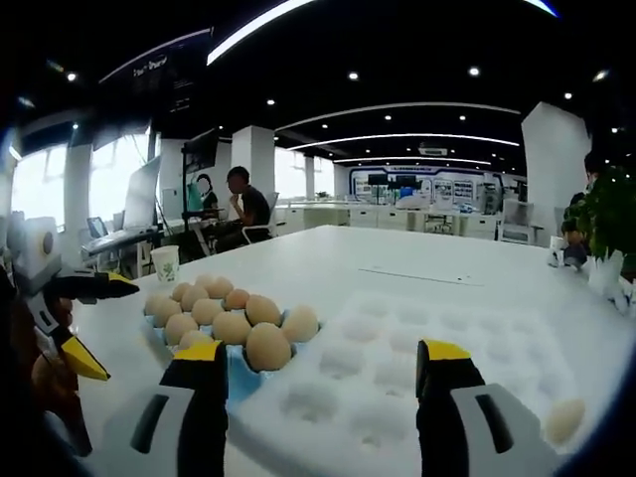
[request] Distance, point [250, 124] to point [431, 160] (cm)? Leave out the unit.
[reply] 507
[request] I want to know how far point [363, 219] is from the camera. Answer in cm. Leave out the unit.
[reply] 273
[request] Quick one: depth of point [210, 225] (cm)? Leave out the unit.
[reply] 210
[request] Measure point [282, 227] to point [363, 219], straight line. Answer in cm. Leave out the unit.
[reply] 143
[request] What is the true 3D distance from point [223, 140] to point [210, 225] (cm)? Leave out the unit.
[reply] 353
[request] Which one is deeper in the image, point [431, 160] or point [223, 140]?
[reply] point [431, 160]
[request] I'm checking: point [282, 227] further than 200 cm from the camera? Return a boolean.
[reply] true
